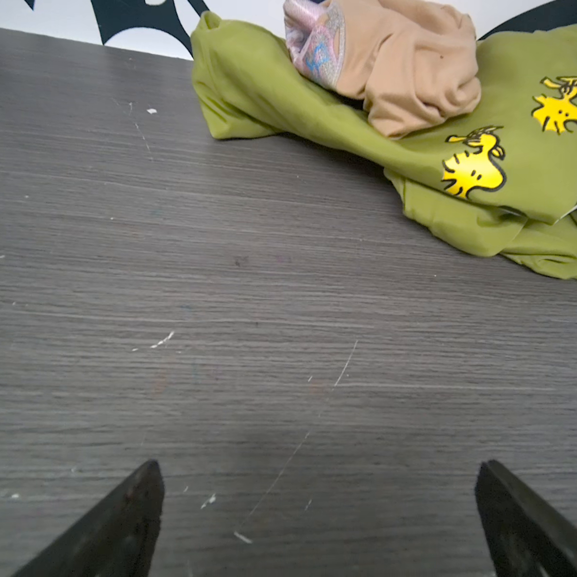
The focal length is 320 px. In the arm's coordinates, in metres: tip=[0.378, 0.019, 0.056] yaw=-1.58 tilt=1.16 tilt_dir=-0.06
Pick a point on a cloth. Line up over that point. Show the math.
Cloth: at (390, 53)
Where the gripper would land: (307, 504)
Gap right in the picture ≈ 0.036 m
Gap up in the picture ≈ 0.199 m
Picture right, in the arm's axes = (cos(yaw), sin(yaw)) = (cos(-1.58), sin(-1.58)) = (-0.009, -1.000)
Picture up, in the arm's axes = (-sin(yaw), cos(yaw)) = (1.000, -0.009)
Move = gap right * picture right + gap up * picture up = 0.036 * (-0.009, -1.000) + 0.199 * (1.000, -0.009) = (0.199, -0.038) m
Goal = tip + move = (0.378, 0.019) + (0.199, -0.038) = (0.577, -0.019) m
Distance to move = sqrt(0.199^2 + (-0.038)^2) = 0.203 m
Lined up already (within 0.02 m)? 0.203 >= 0.02, so no
